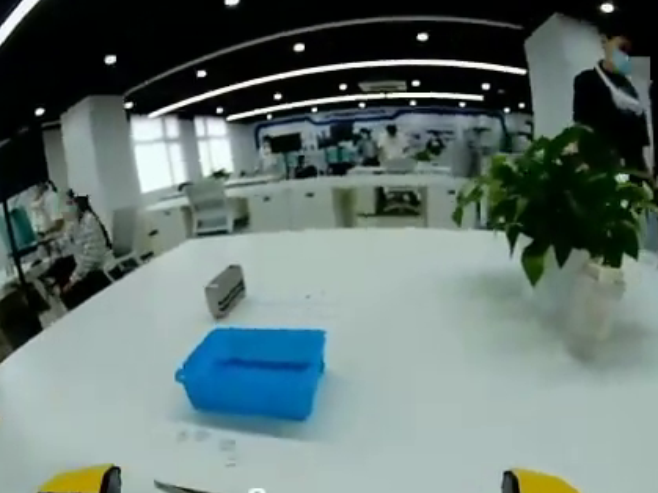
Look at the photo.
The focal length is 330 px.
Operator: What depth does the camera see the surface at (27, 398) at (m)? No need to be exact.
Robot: About 0.32 m
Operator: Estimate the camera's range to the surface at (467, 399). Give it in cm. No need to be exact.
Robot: About 31 cm
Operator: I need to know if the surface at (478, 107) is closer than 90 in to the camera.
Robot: No
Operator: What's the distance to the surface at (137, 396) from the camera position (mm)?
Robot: About 337 mm
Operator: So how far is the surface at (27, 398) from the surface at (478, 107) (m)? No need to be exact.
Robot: About 5.95 m
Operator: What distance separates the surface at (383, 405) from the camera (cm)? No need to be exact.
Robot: About 31 cm
